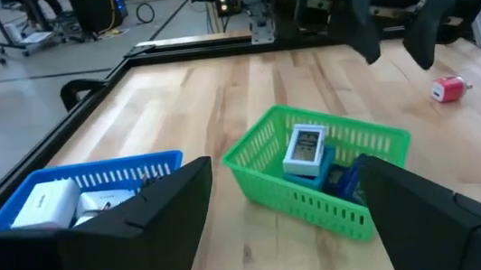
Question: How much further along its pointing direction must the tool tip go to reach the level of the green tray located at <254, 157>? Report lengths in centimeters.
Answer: 18 cm

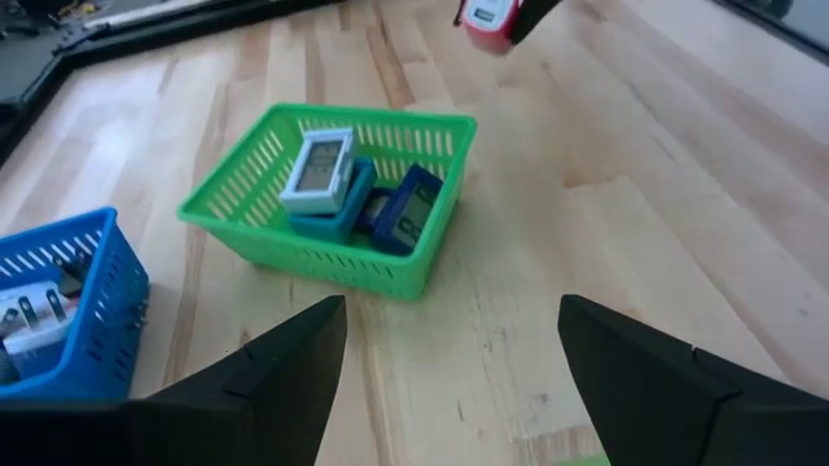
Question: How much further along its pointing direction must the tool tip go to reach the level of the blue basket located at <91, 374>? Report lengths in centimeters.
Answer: 7 cm

